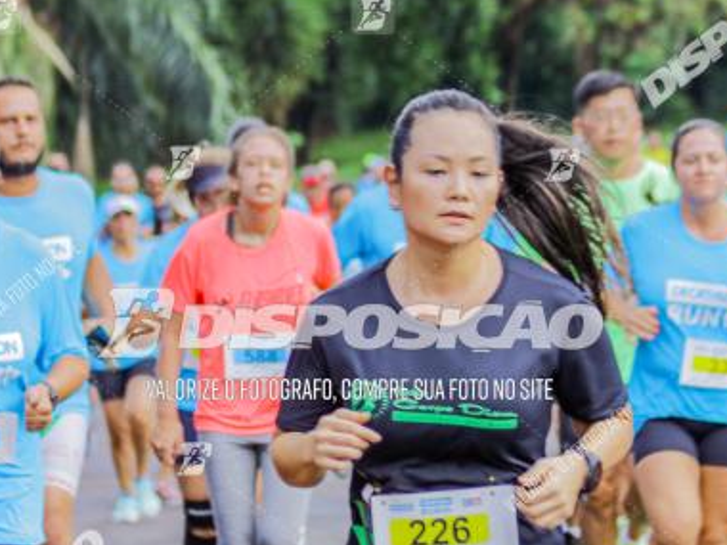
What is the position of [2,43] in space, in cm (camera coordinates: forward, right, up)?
(4311, -391, 249)

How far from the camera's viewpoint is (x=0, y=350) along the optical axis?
33.8ft

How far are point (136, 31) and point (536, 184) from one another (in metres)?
36.1

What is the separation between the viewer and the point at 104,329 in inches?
553

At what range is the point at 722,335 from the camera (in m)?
13.5

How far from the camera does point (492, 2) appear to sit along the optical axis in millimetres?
68377

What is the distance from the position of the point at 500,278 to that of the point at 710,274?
5.96 meters

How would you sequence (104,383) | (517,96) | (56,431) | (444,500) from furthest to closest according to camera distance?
1. (517,96)
2. (104,383)
3. (56,431)
4. (444,500)

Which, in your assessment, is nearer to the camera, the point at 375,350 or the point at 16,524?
the point at 375,350

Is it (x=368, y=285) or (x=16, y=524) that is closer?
(x=368, y=285)

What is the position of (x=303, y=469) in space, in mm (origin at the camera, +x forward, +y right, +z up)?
(7659, -116, -380)

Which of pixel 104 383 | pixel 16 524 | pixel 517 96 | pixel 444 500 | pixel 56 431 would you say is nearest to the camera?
pixel 444 500

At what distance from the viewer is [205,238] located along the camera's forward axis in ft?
45.5

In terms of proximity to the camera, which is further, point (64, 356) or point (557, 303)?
point (64, 356)

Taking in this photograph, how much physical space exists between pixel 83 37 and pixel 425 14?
84.3 feet

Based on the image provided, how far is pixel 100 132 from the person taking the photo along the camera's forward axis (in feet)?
152

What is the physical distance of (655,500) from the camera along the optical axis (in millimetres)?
13353

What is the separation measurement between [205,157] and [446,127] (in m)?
10.9

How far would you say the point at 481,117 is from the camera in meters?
7.70

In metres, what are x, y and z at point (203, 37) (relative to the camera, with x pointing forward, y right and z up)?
(53.70, -2.15, 3.17)

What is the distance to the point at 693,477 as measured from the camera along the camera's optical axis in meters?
13.4

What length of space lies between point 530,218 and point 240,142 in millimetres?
5449

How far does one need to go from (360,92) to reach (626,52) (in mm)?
7887
